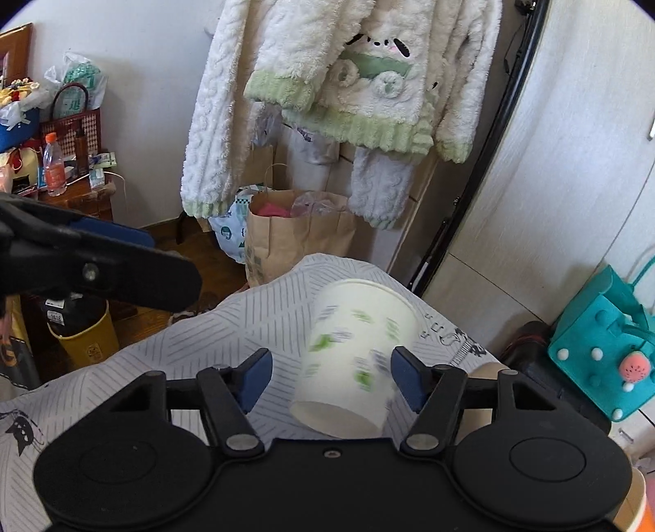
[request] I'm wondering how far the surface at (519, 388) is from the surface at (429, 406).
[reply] about 3.2 cm
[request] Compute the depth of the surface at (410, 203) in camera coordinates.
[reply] about 89.2 cm
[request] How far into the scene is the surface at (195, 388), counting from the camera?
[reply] about 8.7 cm
